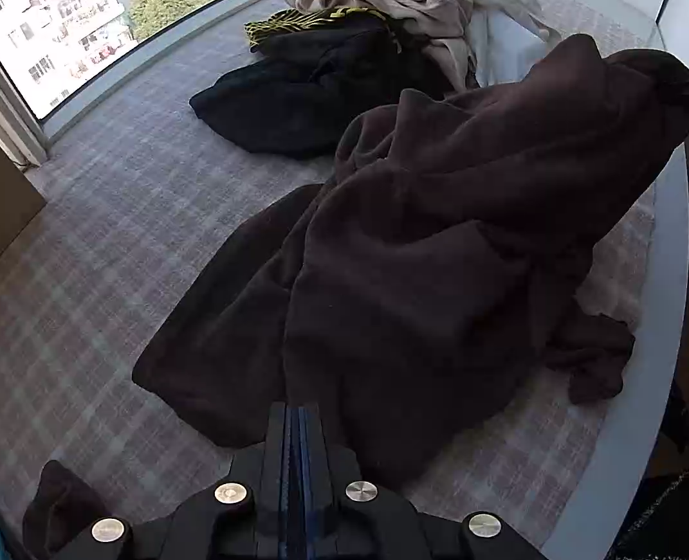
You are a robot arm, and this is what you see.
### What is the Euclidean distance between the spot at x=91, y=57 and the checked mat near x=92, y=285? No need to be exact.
15 inches

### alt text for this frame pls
Robot gripper facing a rumpled dark garment on a checked surface near a window.

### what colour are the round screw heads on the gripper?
They're a shiny silver or pale metallic colour.

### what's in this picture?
A gripper with its jaws closed points at a crumpled dark brown fabric item on a grey plaid surface, with more clothes piled behind it and a building visible through the window.

